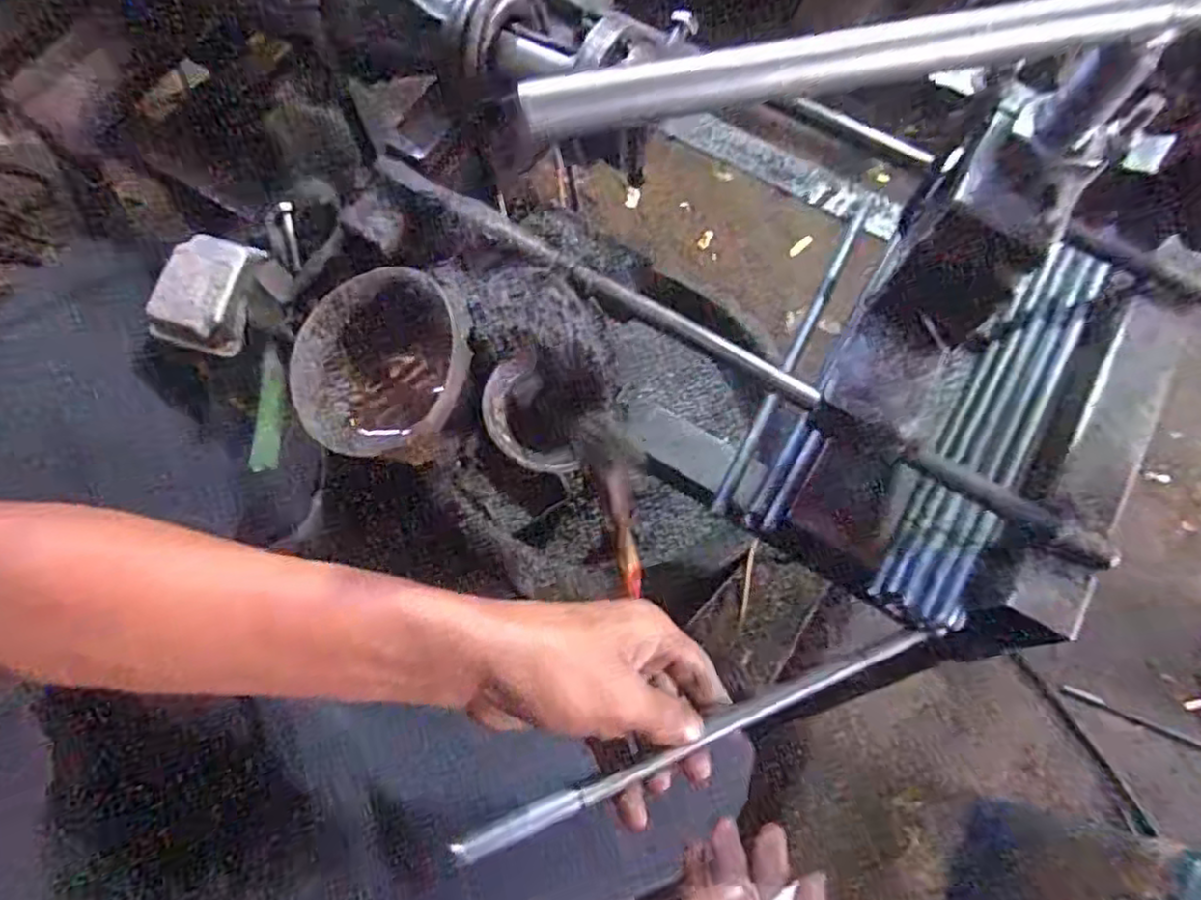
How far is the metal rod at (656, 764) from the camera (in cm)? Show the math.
Edges: (453, 858), (912, 631)
Actual span ≈ 26.2 cm
Span in the image = √((912 − 453)² + (858 − 631)²) = 512 px
Focal length ≈ 670 px
Distance = focal length × actual span ÷ span in the image = 670 × 26.2 ÷ 512 = 34.3 cm
